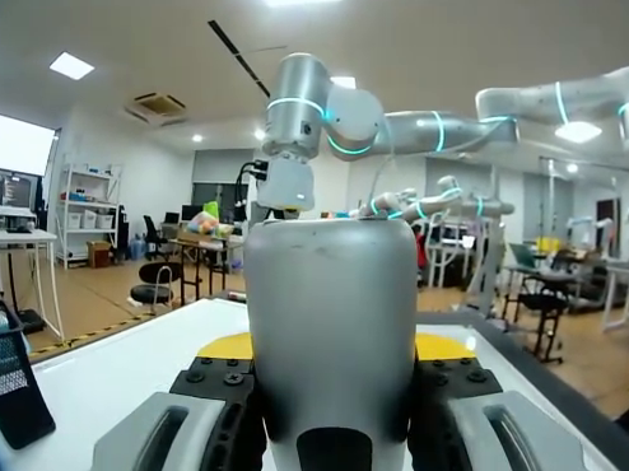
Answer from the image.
> How far is point (492, 12) from me, looking through this camera, in centimeters?
113cm
> How far is point (271, 129) from me, looking through this camera, in centimeters?
40cm
> How far is point (523, 322) from me, looking through this camera, in centimeters?
210cm
> How far is point (429, 84) from me, looking through this camera, in centimeters?
248cm
